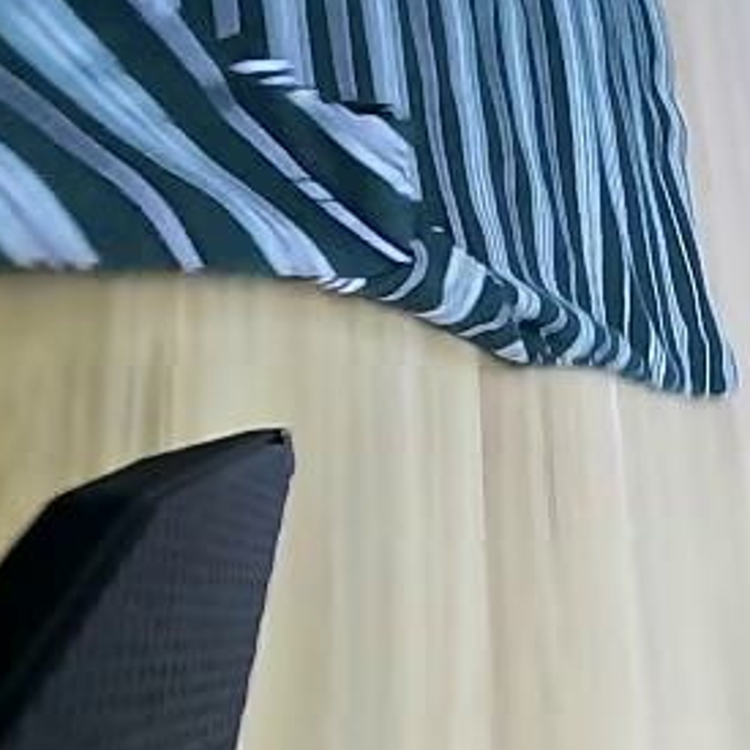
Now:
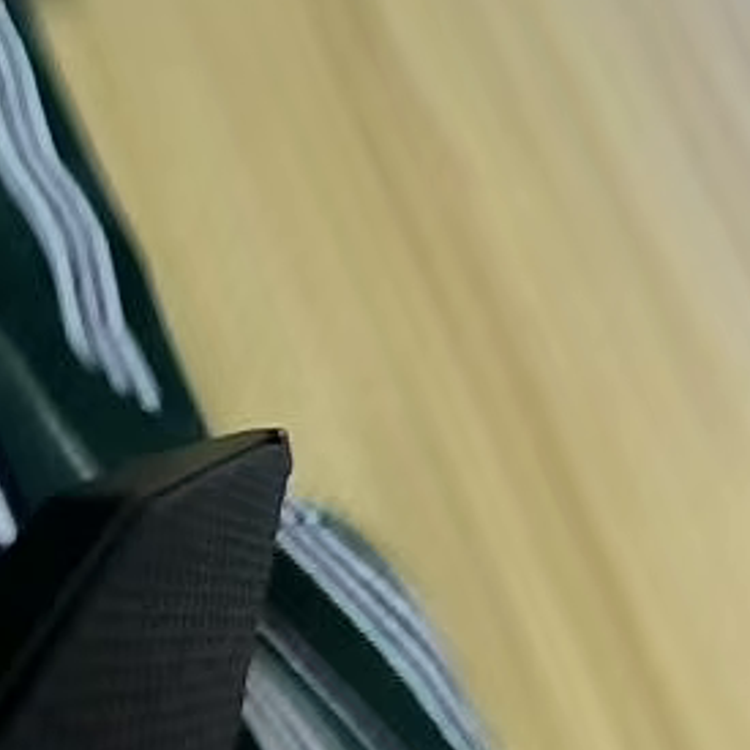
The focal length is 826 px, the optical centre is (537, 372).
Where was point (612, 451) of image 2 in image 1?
out of view
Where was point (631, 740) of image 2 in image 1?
[742, 465]
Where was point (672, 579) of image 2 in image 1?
out of view
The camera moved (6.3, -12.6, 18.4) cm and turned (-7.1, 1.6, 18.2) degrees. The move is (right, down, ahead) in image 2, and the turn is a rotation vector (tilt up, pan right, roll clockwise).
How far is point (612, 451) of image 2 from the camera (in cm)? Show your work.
In image 1: out of view, so can't triangulate
Depth by eye ≈ 25.4 cm
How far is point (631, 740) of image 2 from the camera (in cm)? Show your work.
In image 1: (742, 465)
Lens distortion: small
With the camera's turn undone = (742, 465) rotated by (7.1, -1.6, -18.2) degrees = (720, 299)
Parallax in y = 299 − 740 = -441 px
Pixels from centre = 299 − 372 = -73 px
Depth = (focal length × move down − pixels from centre × move ahead) ÷ parallax = (826 × (-12.6) − (-73) × 18.4) ÷ (-441) = (-10407.6 − (-1343.2)) ÷ (-441) = -9064.4 ÷ (-441) = 20.6 cm
